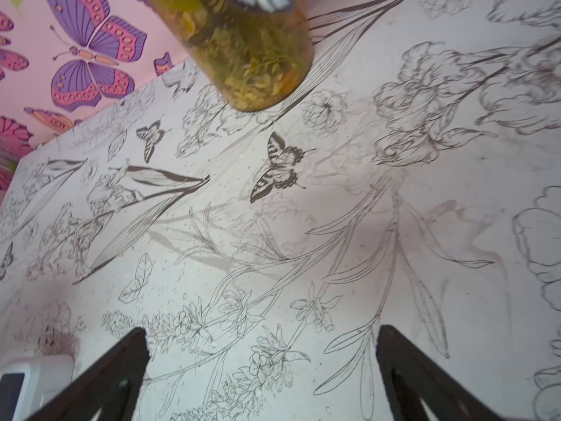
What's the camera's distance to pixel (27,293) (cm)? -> 38 centimetres
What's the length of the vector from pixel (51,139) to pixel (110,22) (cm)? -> 41 centimetres
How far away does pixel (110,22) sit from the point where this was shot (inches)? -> 16 inches
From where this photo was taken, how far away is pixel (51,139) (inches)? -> 24 inches
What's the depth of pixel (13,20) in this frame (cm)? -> 38 centimetres
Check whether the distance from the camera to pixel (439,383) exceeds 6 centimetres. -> Yes
